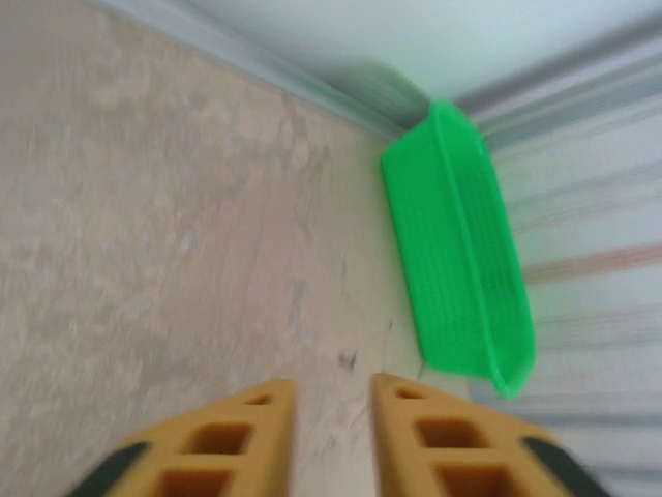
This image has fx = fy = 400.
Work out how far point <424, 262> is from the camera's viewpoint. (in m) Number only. 0.496
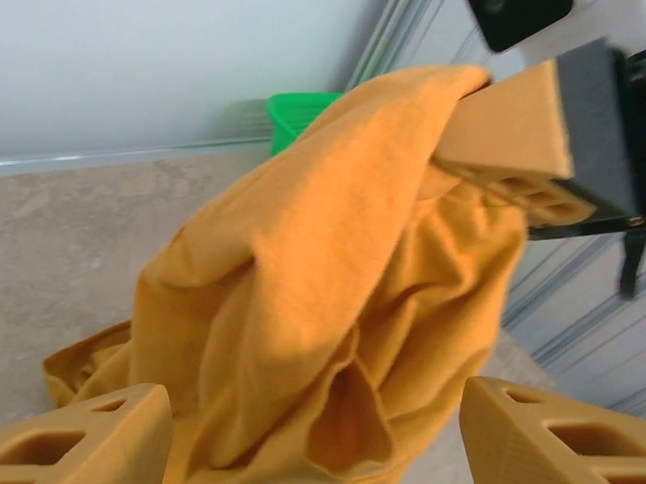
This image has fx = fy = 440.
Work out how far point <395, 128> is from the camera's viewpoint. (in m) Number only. 0.122
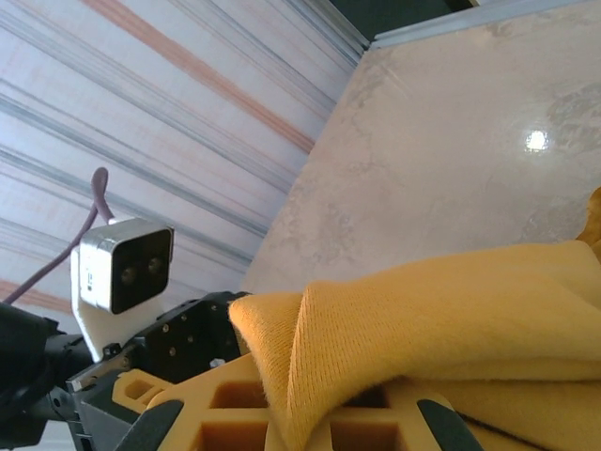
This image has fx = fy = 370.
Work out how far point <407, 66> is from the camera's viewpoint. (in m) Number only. 0.652
